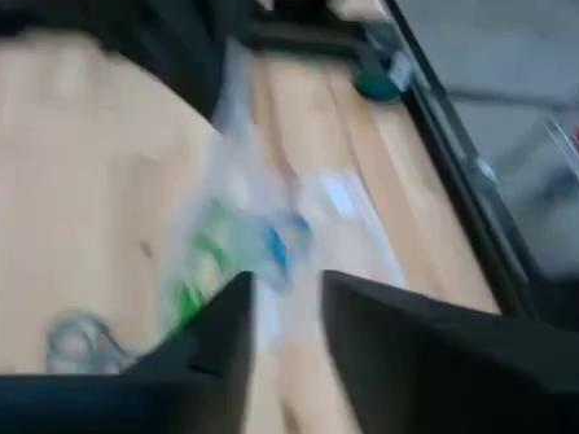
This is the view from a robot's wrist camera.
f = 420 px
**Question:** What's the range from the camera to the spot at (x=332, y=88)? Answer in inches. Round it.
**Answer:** 20 in

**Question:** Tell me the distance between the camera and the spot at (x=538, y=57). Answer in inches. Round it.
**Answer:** 91 in

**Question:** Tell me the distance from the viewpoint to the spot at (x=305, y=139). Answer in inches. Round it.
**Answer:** 18 in

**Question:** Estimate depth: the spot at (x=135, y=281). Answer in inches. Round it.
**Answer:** 12 in

